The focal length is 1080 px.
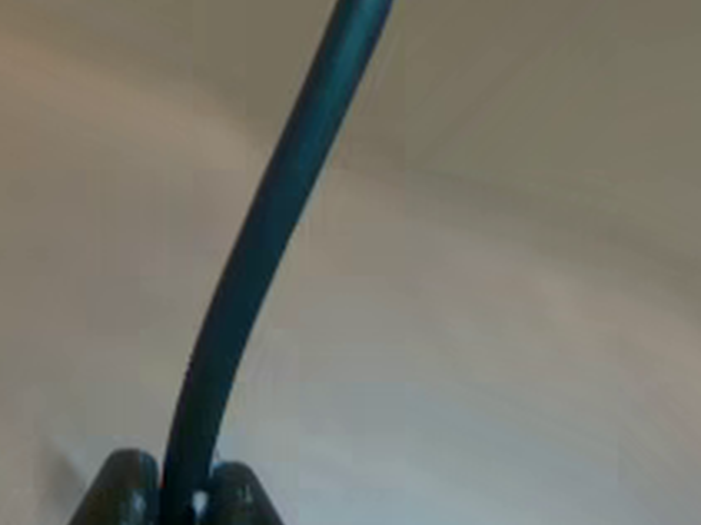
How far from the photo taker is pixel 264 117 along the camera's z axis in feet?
1.883

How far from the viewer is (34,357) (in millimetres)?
492

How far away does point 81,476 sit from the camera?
476 millimetres

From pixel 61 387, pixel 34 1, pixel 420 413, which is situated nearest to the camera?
pixel 61 387

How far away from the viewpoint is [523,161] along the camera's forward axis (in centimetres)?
55.4

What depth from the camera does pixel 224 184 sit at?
0.552 m

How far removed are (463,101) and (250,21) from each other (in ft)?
0.361

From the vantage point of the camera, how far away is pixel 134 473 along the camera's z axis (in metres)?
0.088

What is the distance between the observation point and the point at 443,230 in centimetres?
57.1

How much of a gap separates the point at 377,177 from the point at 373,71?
66 millimetres

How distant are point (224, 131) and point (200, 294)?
0.308 ft

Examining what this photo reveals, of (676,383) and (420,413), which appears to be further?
(676,383)

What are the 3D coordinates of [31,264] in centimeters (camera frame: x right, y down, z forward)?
(-15.4, 0.1, 50.9)

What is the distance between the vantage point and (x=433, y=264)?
0.561 meters

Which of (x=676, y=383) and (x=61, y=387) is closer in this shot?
(x=61, y=387)

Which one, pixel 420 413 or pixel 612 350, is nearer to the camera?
pixel 420 413

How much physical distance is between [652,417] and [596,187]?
0.369 ft

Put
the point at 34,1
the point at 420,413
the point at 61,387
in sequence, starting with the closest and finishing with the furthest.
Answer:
the point at 61,387
the point at 420,413
the point at 34,1

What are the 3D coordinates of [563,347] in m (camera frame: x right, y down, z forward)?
(0.102, 0.040, 0.559)

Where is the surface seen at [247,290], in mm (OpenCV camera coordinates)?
(-9, 2, 90)

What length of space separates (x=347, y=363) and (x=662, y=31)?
0.675 feet

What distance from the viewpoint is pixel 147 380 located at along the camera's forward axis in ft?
1.642

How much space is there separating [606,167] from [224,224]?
0.615 feet
